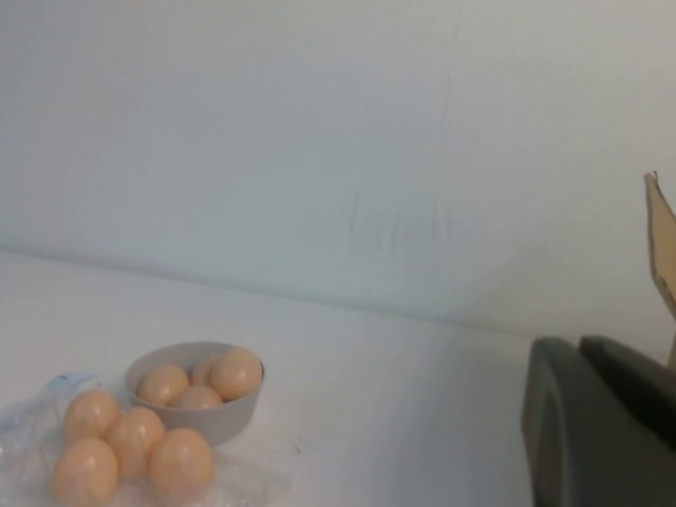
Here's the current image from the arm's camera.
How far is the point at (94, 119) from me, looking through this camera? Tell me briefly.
Around 846 millimetres.
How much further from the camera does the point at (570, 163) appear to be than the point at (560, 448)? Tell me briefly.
By about 609 millimetres.
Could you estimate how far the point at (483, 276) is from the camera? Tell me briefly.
Maybe 773 millimetres.
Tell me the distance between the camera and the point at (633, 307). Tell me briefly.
737 millimetres or so.
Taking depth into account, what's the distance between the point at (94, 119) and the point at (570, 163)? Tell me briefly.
Estimated: 596 millimetres.
